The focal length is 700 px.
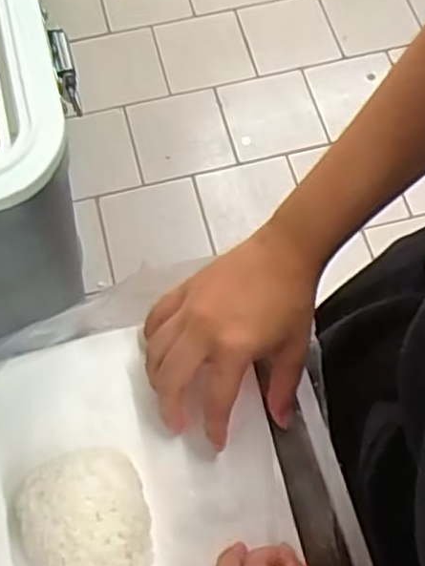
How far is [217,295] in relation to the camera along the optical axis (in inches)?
17.01

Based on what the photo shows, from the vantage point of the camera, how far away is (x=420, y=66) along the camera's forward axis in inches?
15.39

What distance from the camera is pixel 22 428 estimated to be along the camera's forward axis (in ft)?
1.559

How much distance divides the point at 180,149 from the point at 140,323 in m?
1.038

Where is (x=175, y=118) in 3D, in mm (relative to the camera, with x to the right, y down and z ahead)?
(-83, -367, 1525)

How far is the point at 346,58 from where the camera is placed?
155.8cm

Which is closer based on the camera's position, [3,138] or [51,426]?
[3,138]

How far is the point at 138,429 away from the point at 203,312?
0.330 feet

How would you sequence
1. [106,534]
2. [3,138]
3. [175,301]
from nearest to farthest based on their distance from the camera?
[3,138]
[106,534]
[175,301]

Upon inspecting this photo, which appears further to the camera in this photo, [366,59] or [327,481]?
[366,59]

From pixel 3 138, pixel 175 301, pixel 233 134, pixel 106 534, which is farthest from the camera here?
pixel 233 134

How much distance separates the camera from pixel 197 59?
5.275 ft

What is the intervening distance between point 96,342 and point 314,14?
4.564ft

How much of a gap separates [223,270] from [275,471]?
0.454ft

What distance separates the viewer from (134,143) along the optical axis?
1.502m

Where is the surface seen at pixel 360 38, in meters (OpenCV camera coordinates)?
(0.369, -0.609, 1.688)

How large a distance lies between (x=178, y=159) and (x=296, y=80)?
33.8 centimetres

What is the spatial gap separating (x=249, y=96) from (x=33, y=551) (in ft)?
4.175

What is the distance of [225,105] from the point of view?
153.9 cm

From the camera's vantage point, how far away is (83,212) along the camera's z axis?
1.402m

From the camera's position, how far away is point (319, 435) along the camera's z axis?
486 millimetres

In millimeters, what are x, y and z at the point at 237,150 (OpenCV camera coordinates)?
(53, -286, 1481)

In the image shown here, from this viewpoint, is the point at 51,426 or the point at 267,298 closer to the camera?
the point at 267,298
